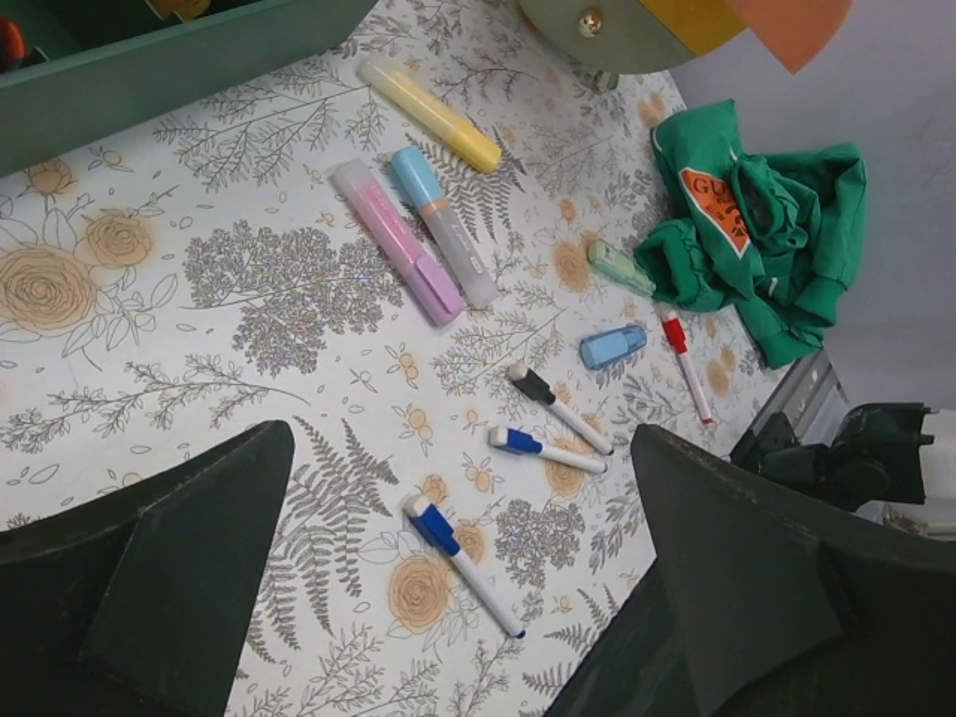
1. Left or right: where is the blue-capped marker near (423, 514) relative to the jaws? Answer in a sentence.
To reach the blue-capped marker near (423, 514), the hand has to go left.
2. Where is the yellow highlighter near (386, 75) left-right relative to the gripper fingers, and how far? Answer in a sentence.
Taken left-right from the claw, the yellow highlighter is located 5.6 cm left.
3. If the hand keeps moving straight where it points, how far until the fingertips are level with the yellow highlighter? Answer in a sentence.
The fingertips would come level with the yellow highlighter after a forward move of 32.6 cm.
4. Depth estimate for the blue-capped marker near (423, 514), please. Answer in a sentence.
The blue-capped marker near (423, 514) lies at roughly 33.0 cm from the camera.
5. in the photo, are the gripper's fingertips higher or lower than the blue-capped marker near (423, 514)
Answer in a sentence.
The gripper's fingertips are higher in the photo.
